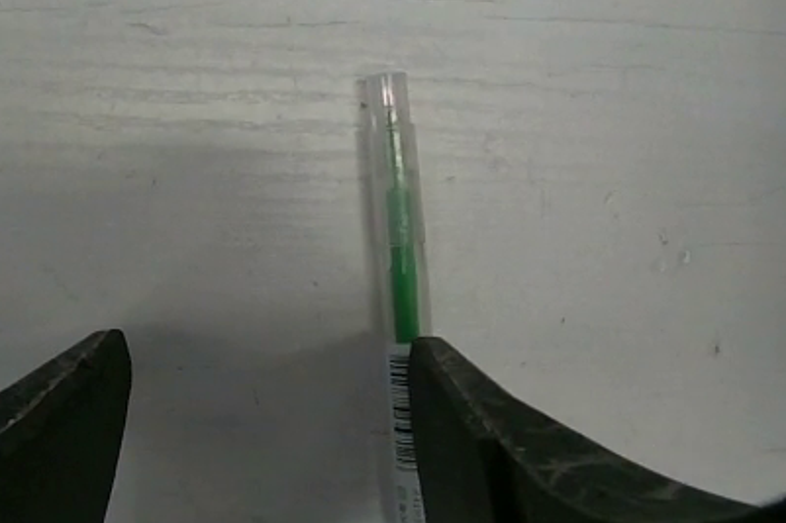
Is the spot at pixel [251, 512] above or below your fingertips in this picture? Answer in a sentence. In the picture, the spot at pixel [251, 512] is below the fingertips.
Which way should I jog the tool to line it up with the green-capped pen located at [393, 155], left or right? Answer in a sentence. The green-capped pen located at [393, 155] is positioned to the gripper's right.
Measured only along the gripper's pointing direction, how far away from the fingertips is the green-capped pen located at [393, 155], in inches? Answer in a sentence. In the pointing direction, the distance still to close between the jaws and the green-capped pen located at [393, 155] is 1.4 inches.
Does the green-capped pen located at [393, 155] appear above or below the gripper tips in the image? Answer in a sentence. In the image, the green-capped pen located at [393, 155] is above the gripper tips.
